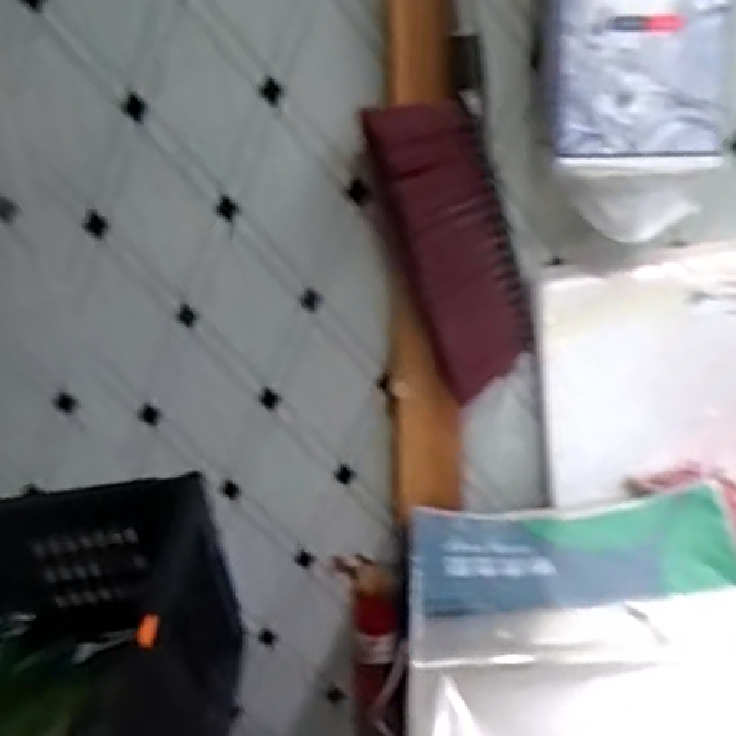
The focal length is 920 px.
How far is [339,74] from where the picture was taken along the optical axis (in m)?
0.780

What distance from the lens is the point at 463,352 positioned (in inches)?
32.00

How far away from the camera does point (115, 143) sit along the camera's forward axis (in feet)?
2.735

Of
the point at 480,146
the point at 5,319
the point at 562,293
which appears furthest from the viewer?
the point at 5,319

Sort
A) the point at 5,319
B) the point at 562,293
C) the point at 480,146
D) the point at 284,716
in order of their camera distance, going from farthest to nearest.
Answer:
the point at 284,716 → the point at 5,319 → the point at 562,293 → the point at 480,146

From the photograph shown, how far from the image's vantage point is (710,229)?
0.851 meters

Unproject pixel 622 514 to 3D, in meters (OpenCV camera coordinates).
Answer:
(0.253, 0.144, 0.922)

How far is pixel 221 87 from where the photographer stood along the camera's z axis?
798mm

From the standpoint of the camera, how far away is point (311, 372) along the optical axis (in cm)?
94.4

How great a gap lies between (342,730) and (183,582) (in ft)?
1.128

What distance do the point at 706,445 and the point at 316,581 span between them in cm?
45.0

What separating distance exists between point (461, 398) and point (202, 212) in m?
0.291

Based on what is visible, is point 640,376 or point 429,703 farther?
point 640,376

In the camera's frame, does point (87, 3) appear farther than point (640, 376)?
No

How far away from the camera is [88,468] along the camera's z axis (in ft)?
3.324

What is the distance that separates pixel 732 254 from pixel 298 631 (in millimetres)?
644

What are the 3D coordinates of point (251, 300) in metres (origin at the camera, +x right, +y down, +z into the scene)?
(-0.110, -0.067, 0.901)

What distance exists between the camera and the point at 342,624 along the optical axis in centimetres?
111.1

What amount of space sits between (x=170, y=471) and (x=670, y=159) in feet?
1.967

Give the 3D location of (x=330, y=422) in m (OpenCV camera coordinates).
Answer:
(-0.036, 0.053, 0.977)

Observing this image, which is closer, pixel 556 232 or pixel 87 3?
pixel 87 3

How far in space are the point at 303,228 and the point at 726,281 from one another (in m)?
0.397

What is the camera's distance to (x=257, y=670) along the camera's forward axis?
1.149 metres
